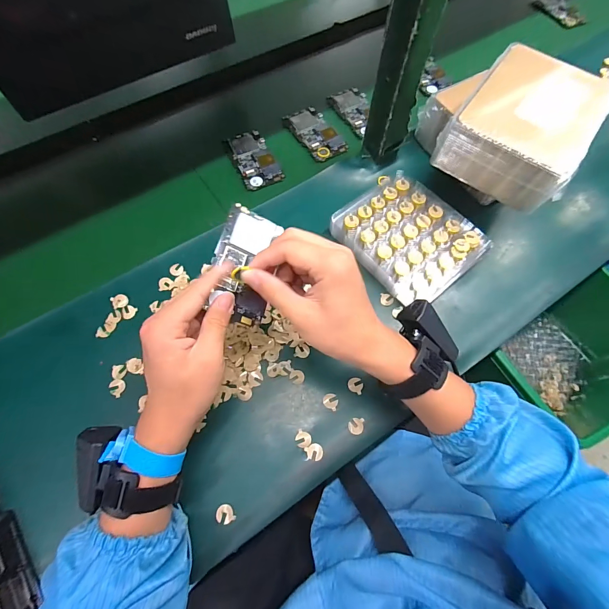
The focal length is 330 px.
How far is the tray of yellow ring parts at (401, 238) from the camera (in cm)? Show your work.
Edges: (363, 194), (453, 283)
Real size ≈ 17.9 cm
Size in the image = √((453 - 363)² + (283 - 194)²) = 127 px
Depth = focal length · real size / size in the image = 330 · 17.9 / 127 = 46.5 cm
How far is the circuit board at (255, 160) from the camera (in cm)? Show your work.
Edges: (238, 134), (268, 186)
Real size ≈ 9.9 cm
Size in the image = √((268 - 238)² + (186 - 134)²) = 60 px
Depth = focal length · real size / size in the image = 330 · 9.9 / 60 = 54.5 cm
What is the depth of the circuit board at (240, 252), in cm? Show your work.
Edges: (255, 214), (231, 321)
Real size ≈ 11.5 cm
Size in the image = √((255 - 231)² + (321 - 214)²) = 110 px
Depth = focal length · real size / size in the image = 330 · 11.5 / 110 = 34.5 cm
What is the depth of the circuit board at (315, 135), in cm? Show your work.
Edges: (296, 112), (336, 156)
Real size ≈ 10.4 cm
Size in the image = √((336 - 296)² + (156 - 112)²) = 59 px
Depth = focal length · real size / size in the image = 330 · 10.4 / 59 = 58.2 cm
